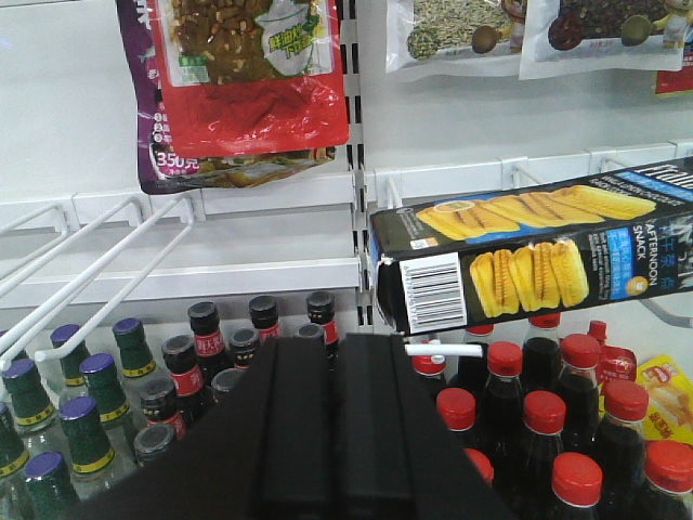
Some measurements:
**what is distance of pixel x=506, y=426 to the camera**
Looks like 48.2 cm.

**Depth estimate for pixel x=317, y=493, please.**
I'd estimate 7.0 cm.

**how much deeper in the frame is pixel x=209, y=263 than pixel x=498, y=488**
Just about 13.1 cm.

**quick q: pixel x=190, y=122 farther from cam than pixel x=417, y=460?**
yes

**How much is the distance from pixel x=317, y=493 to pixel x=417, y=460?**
My estimate is 1.5 cm.

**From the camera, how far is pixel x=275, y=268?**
Pixel x=275, y=268 sits about 57.1 cm away.

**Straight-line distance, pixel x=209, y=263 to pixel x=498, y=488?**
Best guess: 35.8 cm.

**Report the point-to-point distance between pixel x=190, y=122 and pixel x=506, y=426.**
roughly 38.0 cm

